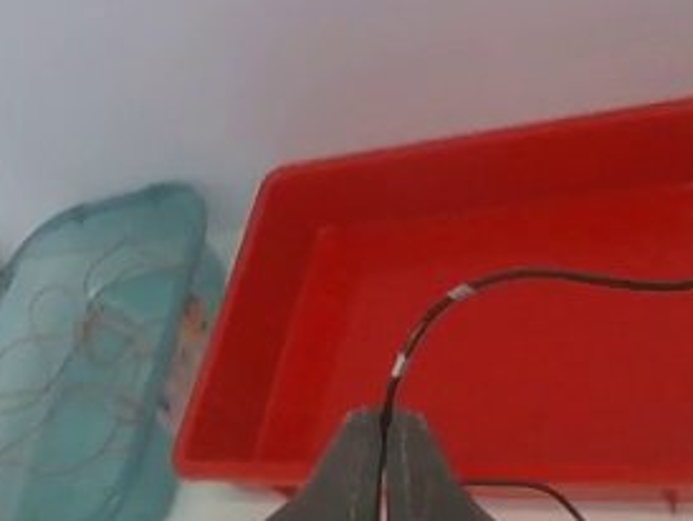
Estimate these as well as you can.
- For this image, determine the depth of the point at <653, 168>. (in inches)
= 29
- 10 inches: is the point at <605, 302> farther than that from the camera?
= Yep
- Which of the point at <24, 188> and the point at <274, 107> is at the front, depth-wise?
= point at <274, 107>
- Depth reading at the point at <163, 453>? (in inches)
= 31
